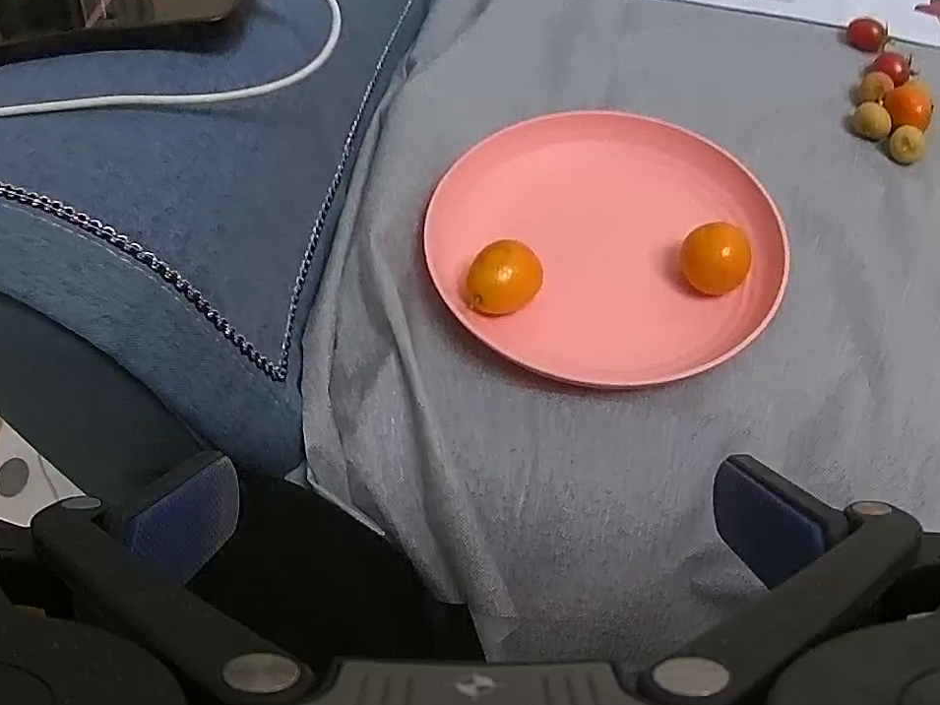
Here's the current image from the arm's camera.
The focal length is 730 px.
Q1. What does the pink plate at x=606, y=196 measure across? No need to be exact. Write numbers in words.
A1. Twenty centimetres

Q2. Estimate the distance between the camera and the blue cushion at x=168, y=235. No need to be exact. Write numbers in words.
A2. Twenty-six centimetres

Q3. What's the 3D distance the blue cushion at x=168, y=235 to the pink plate at x=606, y=196? No need to be exact. Write numbers in words.
A3. Twenty-six centimetres

